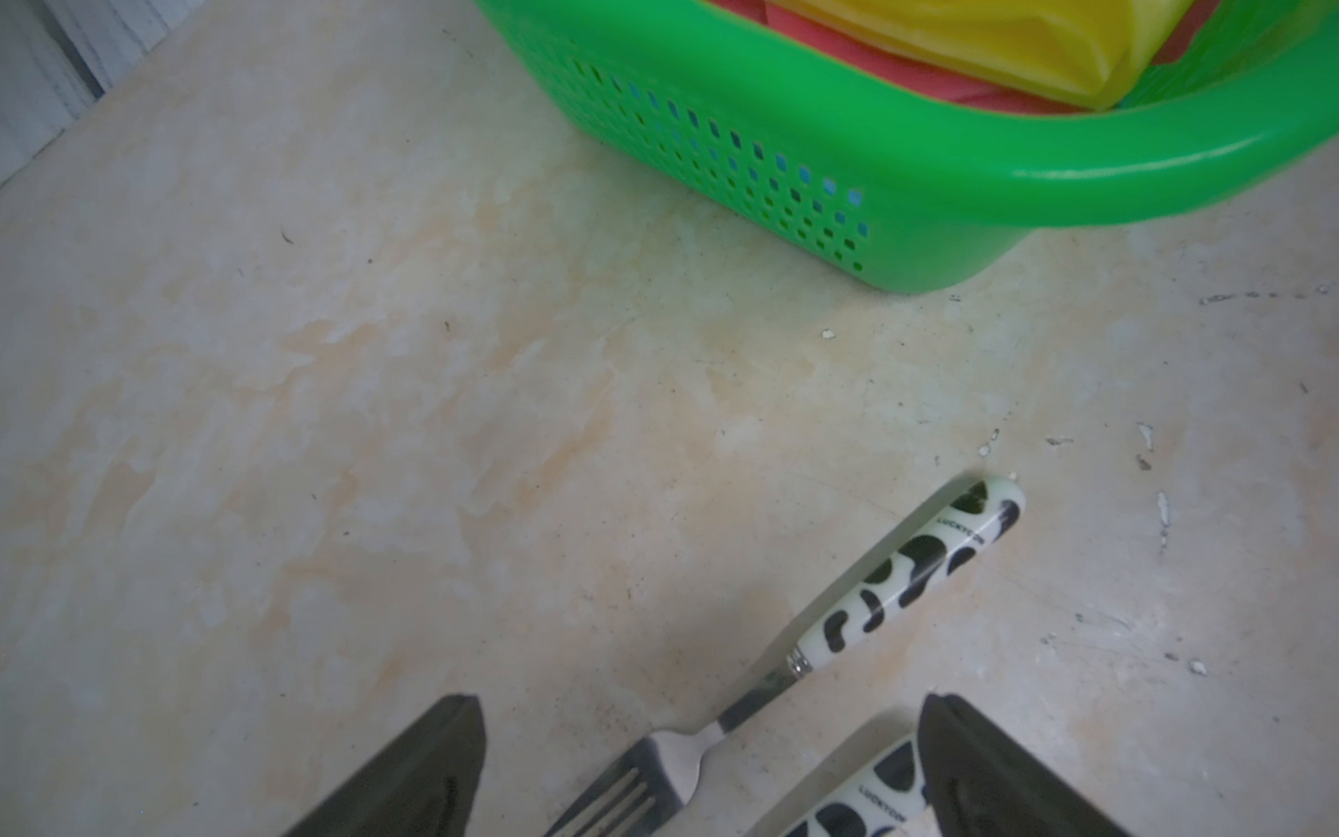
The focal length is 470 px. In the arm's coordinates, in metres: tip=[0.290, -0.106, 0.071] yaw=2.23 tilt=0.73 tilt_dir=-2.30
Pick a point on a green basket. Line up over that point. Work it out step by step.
Green basket: pixel (905, 166)
Going straight down, the gripper lands at: (713, 651)
Offset right in the image ≈ 0.043 m
Offset up in the image ≈ 0.085 m
Image right, in the arm's axes = (cos(yaw), sin(yaw)) = (cos(2.23), sin(2.23)) = (-0.612, 0.790)
Image up, in the arm's axes = (-sin(yaw), cos(yaw)) = (-0.790, -0.612)
Move = offset right · image right + offset up · image up = 0.043 · (-0.612, 0.790) + 0.085 · (-0.790, -0.612) = (-0.093, -0.018) m
Goal = tip + move = (0.290, -0.106) + (-0.093, -0.018) = (0.197, -0.124) m
Distance to move = √((-0.093)² + (-0.018)²) = 0.095 m
Lined up already (within 0.02 m)? 0.095 ≥ 0.02, so no
